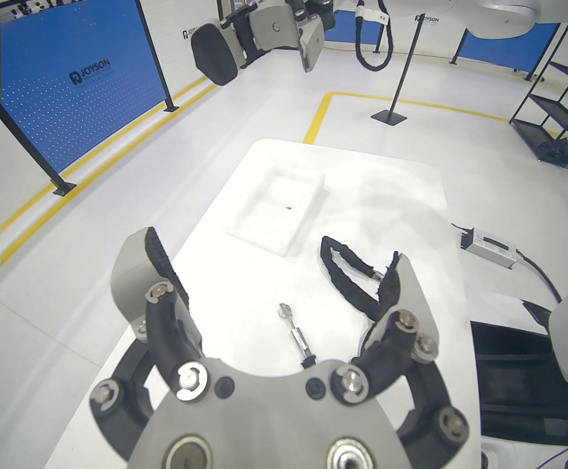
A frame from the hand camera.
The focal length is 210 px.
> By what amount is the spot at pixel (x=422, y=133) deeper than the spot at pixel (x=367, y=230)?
Approximately 1.50 m
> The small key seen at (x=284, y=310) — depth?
Approximately 0.39 m
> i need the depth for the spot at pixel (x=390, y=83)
Approximately 2.76 m
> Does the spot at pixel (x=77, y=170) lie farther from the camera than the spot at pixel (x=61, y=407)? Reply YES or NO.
YES
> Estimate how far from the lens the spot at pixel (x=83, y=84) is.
Approximately 1.54 m
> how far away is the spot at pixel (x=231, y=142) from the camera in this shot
Approximately 1.96 m
